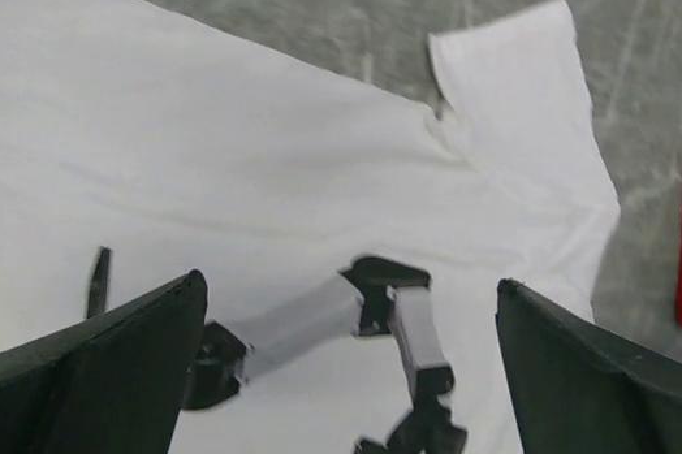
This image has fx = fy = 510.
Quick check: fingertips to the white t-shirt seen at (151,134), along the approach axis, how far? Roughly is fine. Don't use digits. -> sixteen centimetres
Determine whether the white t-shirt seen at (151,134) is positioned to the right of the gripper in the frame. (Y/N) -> N
